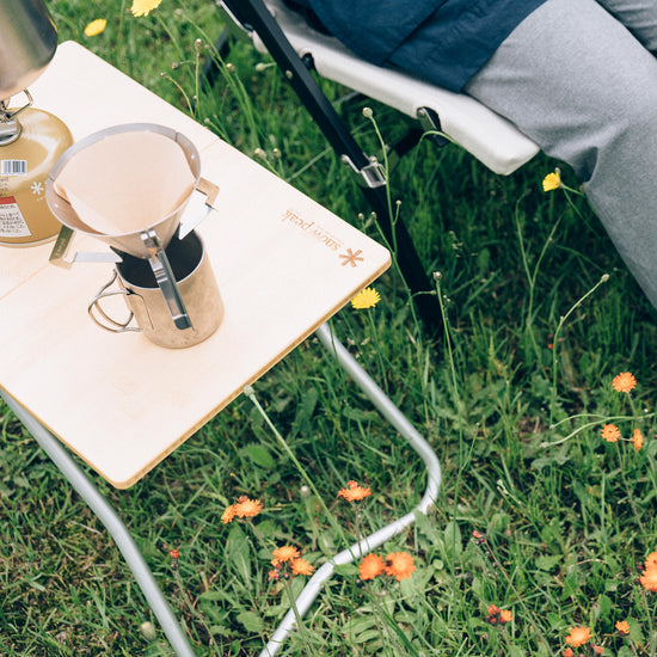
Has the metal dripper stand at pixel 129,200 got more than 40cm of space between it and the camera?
yes

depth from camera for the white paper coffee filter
The depth is 83.9cm.

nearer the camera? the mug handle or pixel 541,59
I'd say the mug handle.

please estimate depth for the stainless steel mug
82.2cm, roughly.

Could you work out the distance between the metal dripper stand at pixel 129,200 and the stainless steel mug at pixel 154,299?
Just about 8.1cm.

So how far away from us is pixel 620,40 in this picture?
It's about 103.1cm away.

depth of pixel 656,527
Its depth is about 106.1cm.

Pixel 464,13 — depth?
Estimated at 105.5cm.

